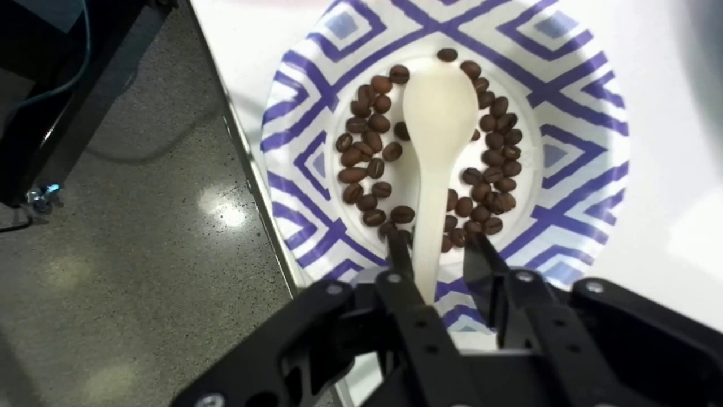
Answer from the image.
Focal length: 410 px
Q: I'd like the distance from the camera to the bowl located at column 582, row 138.
1. 18.4 centimeters
2. 1.8 centimeters
3. 4.0 centimeters
4. 8.5 centimeters
A: 1
Q: I'd like the distance from the camera to the pale spoon located at column 440, row 119.
1. 39.0 centimeters
2. 84.4 centimeters
3. 182.5 centimeters
4. 18.1 centimeters
A: 4
Q: I'd like the distance from the camera to the spot at column 210, row 216.
1. 27.1 centimeters
2. 53.0 centimeters
3. 103.6 centimeters
A: 3
Q: I'd like the distance from the camera to the spot at column 207, row 160.
1. 51.4 centimeters
2. 102.6 centimeters
A: 2
Q: I'd like the distance from the camera to the spot at column 465, row 313.
1. 16.8 centimeters
2. 9.5 centimeters
A: 1
